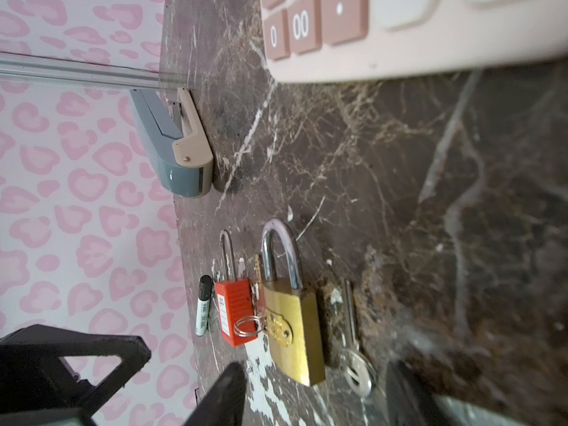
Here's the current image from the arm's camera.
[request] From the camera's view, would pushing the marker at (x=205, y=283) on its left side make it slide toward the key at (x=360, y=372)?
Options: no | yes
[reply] yes
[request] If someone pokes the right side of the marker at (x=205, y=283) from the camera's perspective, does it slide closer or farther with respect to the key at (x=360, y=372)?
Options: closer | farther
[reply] farther
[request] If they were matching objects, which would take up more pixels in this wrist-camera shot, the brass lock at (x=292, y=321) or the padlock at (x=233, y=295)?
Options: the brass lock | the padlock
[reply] the brass lock
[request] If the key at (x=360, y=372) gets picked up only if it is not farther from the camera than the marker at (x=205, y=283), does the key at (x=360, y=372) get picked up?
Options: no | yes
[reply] yes
